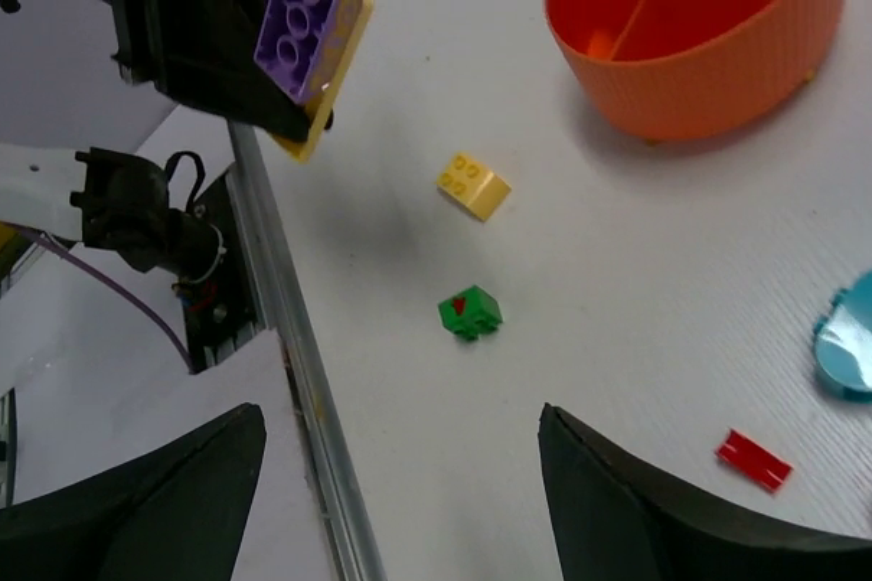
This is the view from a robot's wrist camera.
Q: In a depth map from this camera where larger values mean farther, would the purple brick @ (304, 32) have a larger value than the green brick @ (472, 316)?
Options: no | yes
A: no
Q: Seen from the camera, does reaching the purple brick @ (304, 32) from its right put the hand between the yellow brick @ (464, 180) and the purple brick @ (304, 32)?
Options: yes | no
A: yes
Q: Which side of the yellow brick @ (464, 180), right or left as the camera sees it, would you poke so that it slides closer to the purple brick @ (304, 32)?
Options: left | right
A: right
Q: If the purple brick @ (304, 32) were moved to exactly where the yellow brick @ (464, 180) is, would it look bigger in the photo?
Options: no | yes
A: no
Q: Zoomed in at the top of this image and scrolling down, which of the yellow brick @ (464, 180) or the purple brick @ (304, 32) comes into view first?
Options: the purple brick | the yellow brick
A: the purple brick
